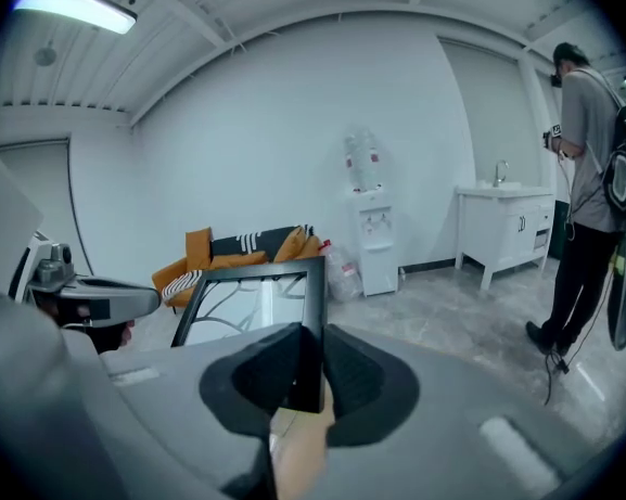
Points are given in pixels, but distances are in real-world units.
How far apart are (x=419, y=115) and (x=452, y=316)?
1.620 metres

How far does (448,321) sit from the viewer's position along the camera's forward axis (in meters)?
0.898

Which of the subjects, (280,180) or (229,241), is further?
(229,241)

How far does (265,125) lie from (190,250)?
1.615 meters

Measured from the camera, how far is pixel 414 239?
55.42 inches

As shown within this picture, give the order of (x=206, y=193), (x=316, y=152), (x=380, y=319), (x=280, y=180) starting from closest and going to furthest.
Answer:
(x=380, y=319)
(x=316, y=152)
(x=280, y=180)
(x=206, y=193)

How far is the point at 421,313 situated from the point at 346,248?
0.812m

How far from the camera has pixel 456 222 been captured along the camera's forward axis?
127.6 cm

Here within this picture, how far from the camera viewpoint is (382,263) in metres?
1.249

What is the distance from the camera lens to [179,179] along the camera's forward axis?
61.61 inches

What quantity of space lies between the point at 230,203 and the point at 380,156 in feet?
4.949

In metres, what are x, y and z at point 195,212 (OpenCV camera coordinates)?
(-1.397, -0.443, 1.680)

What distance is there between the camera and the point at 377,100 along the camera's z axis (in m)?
1.036

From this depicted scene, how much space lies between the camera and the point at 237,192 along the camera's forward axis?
152.0cm

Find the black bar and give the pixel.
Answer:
[313,318]

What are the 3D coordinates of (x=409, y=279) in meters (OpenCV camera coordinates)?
(0.928, 0.288, 1.454)

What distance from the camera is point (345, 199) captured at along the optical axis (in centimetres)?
138.3
